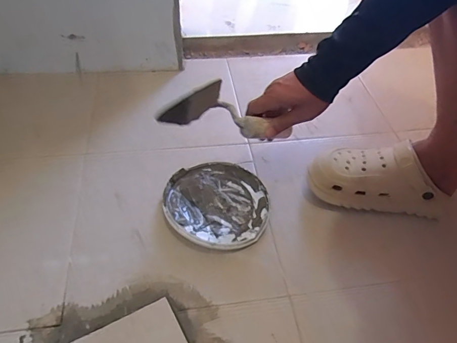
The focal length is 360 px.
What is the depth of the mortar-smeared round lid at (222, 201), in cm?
58.0
